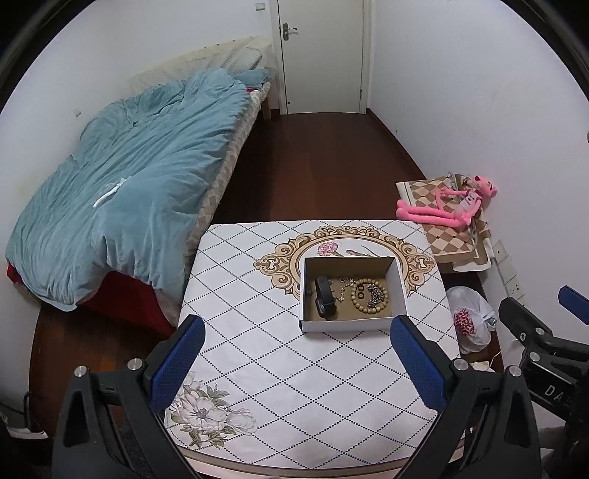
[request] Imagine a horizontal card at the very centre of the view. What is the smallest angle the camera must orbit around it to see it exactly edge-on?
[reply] around 51°
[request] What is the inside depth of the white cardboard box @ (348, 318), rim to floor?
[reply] around 0.07 m
